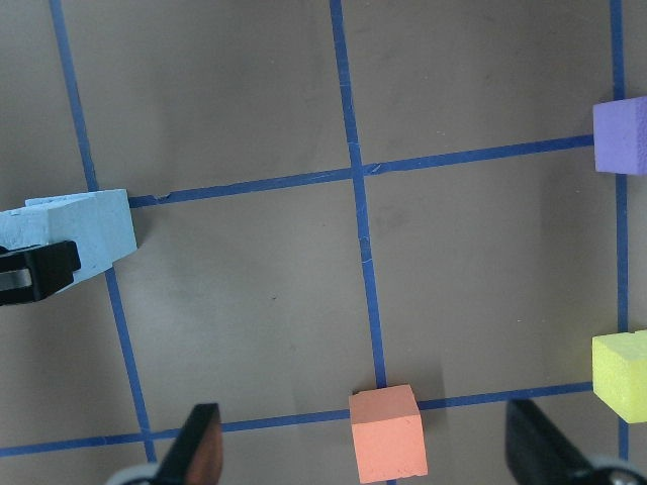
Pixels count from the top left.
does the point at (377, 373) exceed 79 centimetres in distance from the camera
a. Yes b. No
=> b
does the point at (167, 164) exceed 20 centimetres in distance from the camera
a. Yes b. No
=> a
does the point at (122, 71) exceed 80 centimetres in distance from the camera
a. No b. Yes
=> a
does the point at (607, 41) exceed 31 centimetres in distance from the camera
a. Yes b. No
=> a
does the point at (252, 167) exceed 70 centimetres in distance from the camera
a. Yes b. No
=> b
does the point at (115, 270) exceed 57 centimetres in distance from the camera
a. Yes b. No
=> b
